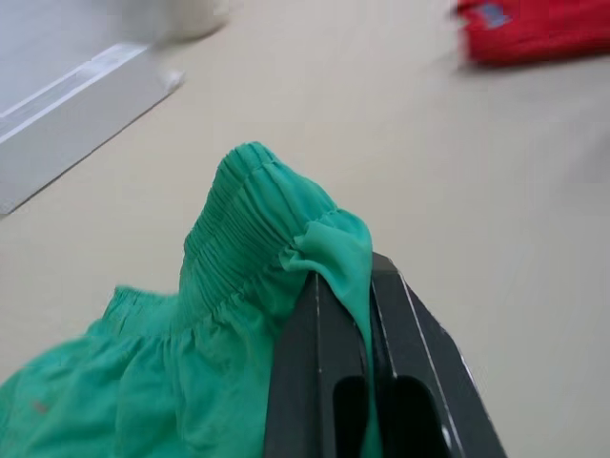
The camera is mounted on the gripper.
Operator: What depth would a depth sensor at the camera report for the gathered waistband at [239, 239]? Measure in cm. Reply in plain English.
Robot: The image puts the gathered waistband at [239, 239] at a depth of 10.4 cm.
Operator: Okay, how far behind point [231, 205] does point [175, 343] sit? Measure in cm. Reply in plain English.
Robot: Along the optical axis, point [175, 343] lies beyond point [231, 205] by 3.3 cm.
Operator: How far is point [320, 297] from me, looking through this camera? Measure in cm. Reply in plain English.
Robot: Relative to the camera, point [320, 297] sits at a depth of 6.8 cm.
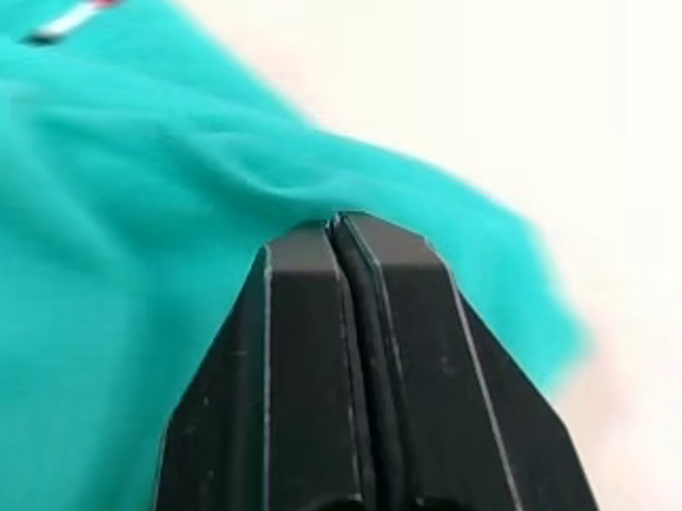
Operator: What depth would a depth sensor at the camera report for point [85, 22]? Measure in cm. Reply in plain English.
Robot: The image puts point [85, 22] at a depth of 15.8 cm.
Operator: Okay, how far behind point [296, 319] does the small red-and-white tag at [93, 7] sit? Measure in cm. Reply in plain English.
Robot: Along the optical axis, the small red-and-white tag at [93, 7] lies beyond point [296, 319] by 9.4 cm.
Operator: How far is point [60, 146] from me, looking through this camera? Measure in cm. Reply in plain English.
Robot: Relative to the camera, point [60, 146] sits at a depth of 11.9 cm.
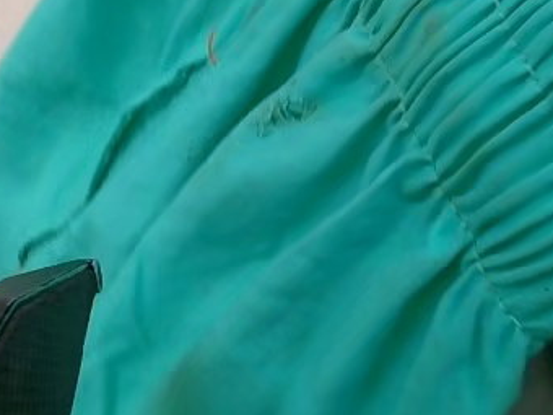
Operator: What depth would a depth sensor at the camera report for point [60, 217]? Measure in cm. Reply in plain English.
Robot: The image puts point [60, 217] at a depth of 19.9 cm.
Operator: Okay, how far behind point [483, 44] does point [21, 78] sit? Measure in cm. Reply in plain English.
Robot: Along the optical axis, point [21, 78] lies beyond point [483, 44] by 12.8 cm.
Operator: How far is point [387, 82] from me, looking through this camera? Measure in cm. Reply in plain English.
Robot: Relative to the camera, point [387, 82] sits at a depth of 9.2 cm.
